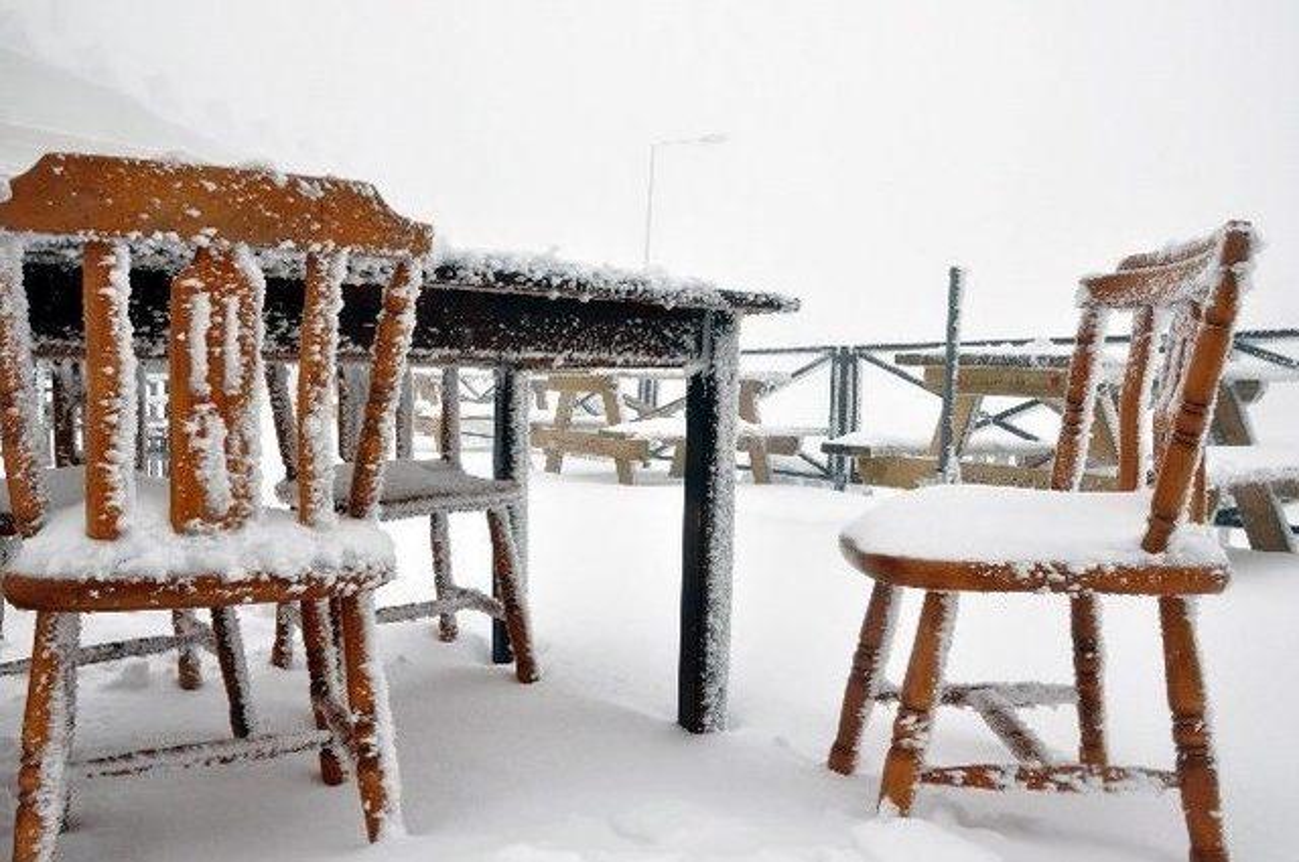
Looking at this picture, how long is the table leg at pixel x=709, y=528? About 0.70m, I think.
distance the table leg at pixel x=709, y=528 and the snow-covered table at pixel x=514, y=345 Estimated: 0.47m.
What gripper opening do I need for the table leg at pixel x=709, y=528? Close to 0.08m.
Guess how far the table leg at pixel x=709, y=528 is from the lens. Maybe 2.02m.
